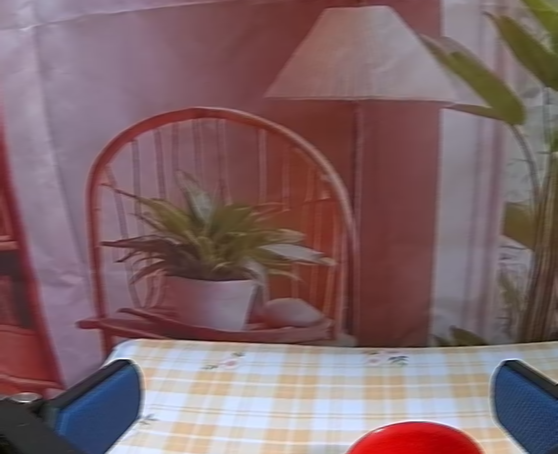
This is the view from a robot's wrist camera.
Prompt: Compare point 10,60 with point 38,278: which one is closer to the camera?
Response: Point 10,60 is closest.

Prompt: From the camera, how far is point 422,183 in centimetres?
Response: 71.3 cm or so.

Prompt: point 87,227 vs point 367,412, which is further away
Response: Point 87,227 is further away.

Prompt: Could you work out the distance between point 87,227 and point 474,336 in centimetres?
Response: Looks like 62.6 cm.

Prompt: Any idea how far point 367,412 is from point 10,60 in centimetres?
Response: I get 71.6 cm.

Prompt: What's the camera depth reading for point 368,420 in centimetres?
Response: About 57.8 cm from the camera.

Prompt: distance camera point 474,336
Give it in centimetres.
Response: It's 78.2 cm away.

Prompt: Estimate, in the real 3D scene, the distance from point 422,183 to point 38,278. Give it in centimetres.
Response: Roughly 64.9 cm.

